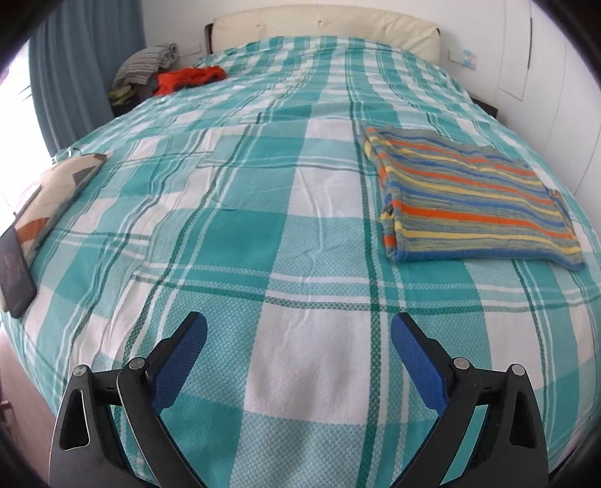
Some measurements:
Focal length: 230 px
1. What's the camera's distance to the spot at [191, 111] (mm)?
483 millimeters
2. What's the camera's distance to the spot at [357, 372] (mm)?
126 millimeters
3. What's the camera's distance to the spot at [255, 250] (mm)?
193 millimeters
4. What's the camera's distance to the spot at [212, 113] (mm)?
446 millimeters
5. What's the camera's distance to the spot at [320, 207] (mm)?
223 millimeters
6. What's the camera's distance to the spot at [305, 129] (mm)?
338 millimeters
